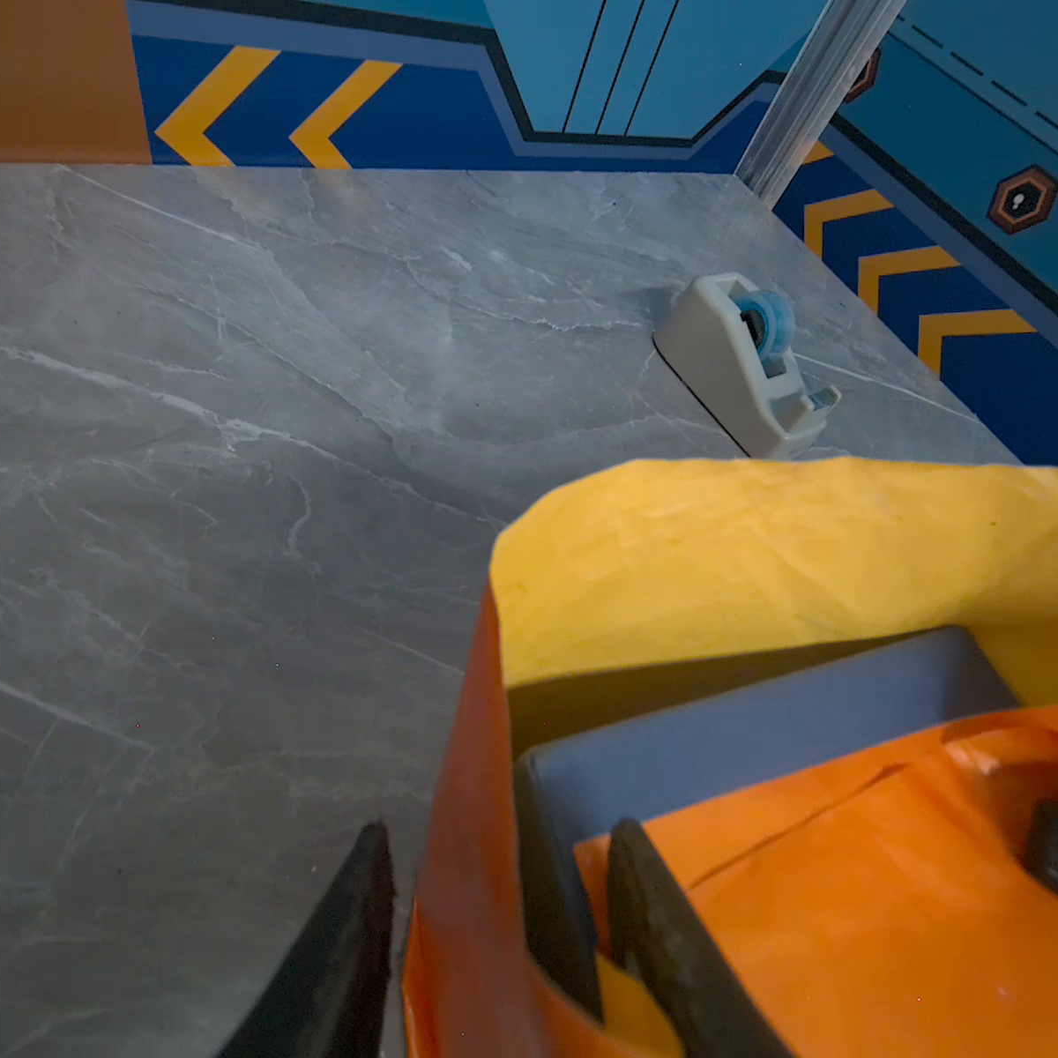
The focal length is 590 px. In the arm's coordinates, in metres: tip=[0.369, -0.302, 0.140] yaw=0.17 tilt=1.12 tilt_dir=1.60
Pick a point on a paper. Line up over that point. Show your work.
Paper: at (913, 915)
Going straight down, the gripper lands at: (381, 927)
Offset right in the picture ≈ 0.077 m
Offset up in the picture ≈ -0.006 m, ignoring height (the point only appears above the landing spot because of the viewpoint)
Picture right, in the arm's axes = (cos(yaw), sin(yaw)) = (cos(0.17), sin(0.17)) = (0.986, 0.169)
Picture up, in the arm's axes = (-sin(yaw), cos(yaw)) = (-0.169, 0.986)
Move = offset right × picture right + offset up × picture up = 0.077 × (0.986, 0.169) + (-0.006) × (-0.169, 0.986) = (0.077, 0.007) m
Target = tip + move = (0.369, -0.302) + (0.077, 0.007) = (0.446, -0.295) m
Length of the move = √(0.077² + 0.007²) = 0.077 m
Lined up to begin with (within 0.02 m)? 0.077 ≥ 0.02, so no
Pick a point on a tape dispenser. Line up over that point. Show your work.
Tape dispenser: at (744, 367)
Going straight down, the gripper lands at: (381, 927)
Offset right in the picture ≈ 0.184 m
Offset up in the picture ≈ 0.268 m
Picture right, in the arm's axes = (cos(yaw), sin(yaw)) = (cos(0.17), sin(0.17)) = (0.986, 0.169)
Picture up, in the arm's axes = (-sin(yaw), cos(yaw)) = (-0.169, 0.986)
Move = offset right × picture right + offset up × picture up = 0.184 × (0.986, 0.169) + 0.268 × (-0.169, 0.986) = (0.136, 0.295) m
Target = tip + move = (0.369, -0.302) + (0.136, 0.295) = (0.505, -0.007) m
Length of the move = √(0.136² + 0.295²) = 0.325 m
Lined up to begin with (within 0.02 m)? 0.325 ≥ 0.02, so no
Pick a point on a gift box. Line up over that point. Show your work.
Gift box: at (757, 724)
Going straight down, the gripper lands at: (381, 927)
Offset right in the picture ≈ 0.052 m
Offset up in the picture ≈ 0.024 m
Picture right, in the arm's axes = (cos(yaw), sin(yaw)) = (cos(0.17), sin(0.17)) = (0.986, 0.169)
Picture up, in the arm's axes = (-sin(yaw), cos(yaw)) = (-0.169, 0.986)
Move = offset right × picture right + offset up × picture up = 0.052 × (0.986, 0.169) + 0.024 × (-0.169, 0.986) = (0.047, 0.032) m
Target = tip + move = (0.369, -0.302) + (0.047, 0.032) = (0.416, -0.270) m
Length of the move = √(0.047² + 0.032²) = 0.057 m
Lined up to begin with (within 0.02 m)? 0.057 ≥ 0.02, so no
